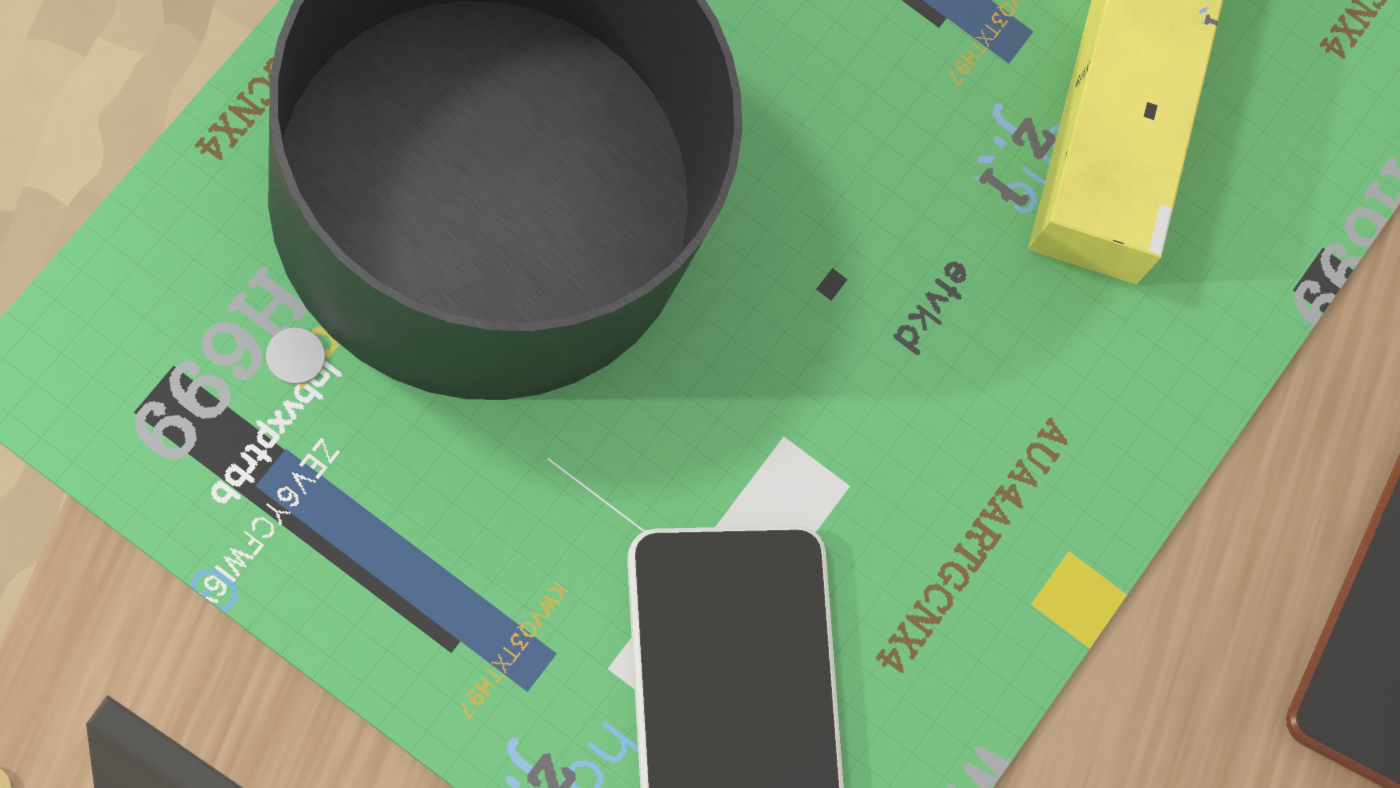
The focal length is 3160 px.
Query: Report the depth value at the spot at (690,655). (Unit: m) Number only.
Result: 1.17
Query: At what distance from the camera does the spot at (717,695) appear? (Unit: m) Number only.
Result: 1.17
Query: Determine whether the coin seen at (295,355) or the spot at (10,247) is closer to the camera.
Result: coin seen at (295,355)
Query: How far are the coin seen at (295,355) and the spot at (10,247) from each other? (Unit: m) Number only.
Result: 0.76
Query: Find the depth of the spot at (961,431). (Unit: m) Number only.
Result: 1.22
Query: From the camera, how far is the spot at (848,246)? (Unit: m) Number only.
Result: 1.24
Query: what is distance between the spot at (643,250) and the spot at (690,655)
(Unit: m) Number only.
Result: 0.16
